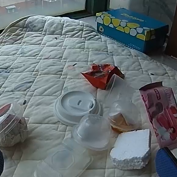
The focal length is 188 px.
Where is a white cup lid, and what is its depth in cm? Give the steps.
Pixel: (75, 104)
Edges: (56, 116), (93, 95)
Size in pixels = sqrt((93 - 56)**2 + (116 - 95)**2) = 43 px
Physical size ~ 8.6 cm
Depth = focal length * physical size / size in pixels = 188 * 8.6 / 43 = 37.6 cm
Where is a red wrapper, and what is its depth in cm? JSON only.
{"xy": [102, 75], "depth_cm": 42.8}
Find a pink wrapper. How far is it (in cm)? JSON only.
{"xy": [165, 117], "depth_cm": 32.3}
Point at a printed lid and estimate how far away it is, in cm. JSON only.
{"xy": [5, 126], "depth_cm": 26.6}
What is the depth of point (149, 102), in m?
0.32
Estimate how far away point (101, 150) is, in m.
0.29
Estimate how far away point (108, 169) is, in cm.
28.0
